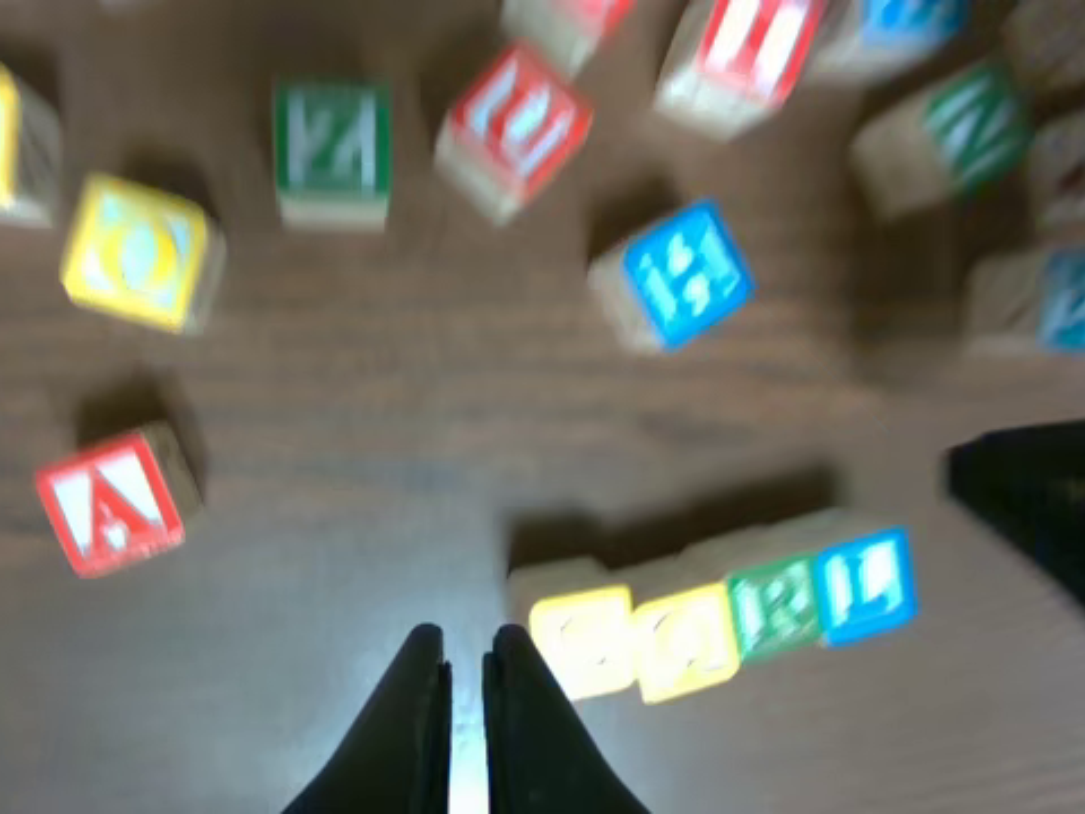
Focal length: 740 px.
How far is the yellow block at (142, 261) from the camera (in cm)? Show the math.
Real span: about 3.4 cm
Edges: (125, 320), (163, 190)
Apparent span = sqrt((163 - 125)^2 + (320 - 190)^2) = 135 px
Depth = focal length * real span / apparent span = 740 * 3.4 / 135 = 18.6 cm
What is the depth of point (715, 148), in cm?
23.7
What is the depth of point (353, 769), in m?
0.063
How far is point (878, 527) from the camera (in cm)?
22.5
